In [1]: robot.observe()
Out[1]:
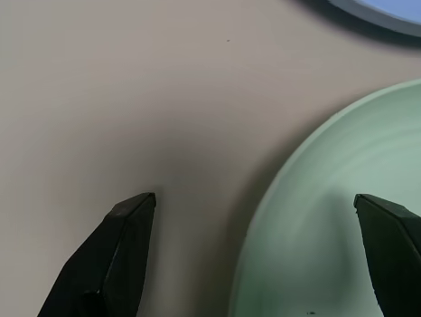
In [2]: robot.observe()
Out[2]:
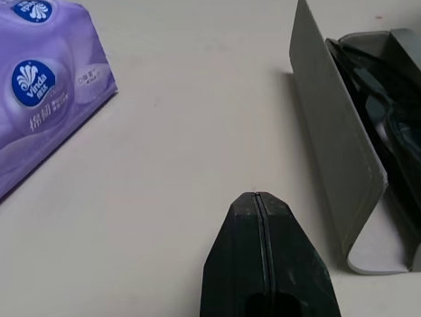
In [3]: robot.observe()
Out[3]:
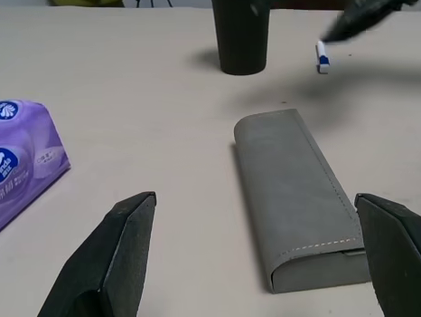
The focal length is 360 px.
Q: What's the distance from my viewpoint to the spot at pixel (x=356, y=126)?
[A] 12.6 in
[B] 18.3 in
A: A
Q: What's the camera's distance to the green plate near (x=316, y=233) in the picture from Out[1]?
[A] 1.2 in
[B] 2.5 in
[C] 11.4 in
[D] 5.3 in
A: D
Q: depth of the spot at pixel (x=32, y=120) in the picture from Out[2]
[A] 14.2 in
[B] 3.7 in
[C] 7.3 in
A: C
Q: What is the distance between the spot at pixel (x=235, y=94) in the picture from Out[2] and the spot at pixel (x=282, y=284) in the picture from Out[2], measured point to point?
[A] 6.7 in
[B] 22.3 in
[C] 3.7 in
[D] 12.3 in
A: A
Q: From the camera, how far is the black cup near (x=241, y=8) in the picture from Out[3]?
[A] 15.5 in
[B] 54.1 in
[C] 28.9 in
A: A
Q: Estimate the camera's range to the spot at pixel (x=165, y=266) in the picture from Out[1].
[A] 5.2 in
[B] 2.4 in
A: A
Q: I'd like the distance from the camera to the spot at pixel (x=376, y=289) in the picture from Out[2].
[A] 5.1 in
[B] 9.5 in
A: A
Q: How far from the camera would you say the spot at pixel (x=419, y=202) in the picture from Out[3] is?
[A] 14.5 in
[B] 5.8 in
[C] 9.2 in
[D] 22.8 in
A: C
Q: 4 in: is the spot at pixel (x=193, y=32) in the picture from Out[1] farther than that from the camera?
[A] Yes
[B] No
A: A
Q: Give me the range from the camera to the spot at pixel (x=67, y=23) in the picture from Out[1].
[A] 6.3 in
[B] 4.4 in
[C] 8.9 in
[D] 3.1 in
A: A
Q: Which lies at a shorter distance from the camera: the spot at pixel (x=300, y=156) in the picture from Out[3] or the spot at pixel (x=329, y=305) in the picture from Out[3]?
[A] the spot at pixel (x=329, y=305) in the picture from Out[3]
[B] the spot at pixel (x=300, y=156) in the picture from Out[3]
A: A
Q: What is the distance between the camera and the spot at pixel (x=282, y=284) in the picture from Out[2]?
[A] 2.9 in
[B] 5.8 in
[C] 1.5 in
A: A
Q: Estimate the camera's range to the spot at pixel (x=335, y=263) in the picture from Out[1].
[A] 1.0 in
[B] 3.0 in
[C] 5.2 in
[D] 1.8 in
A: C
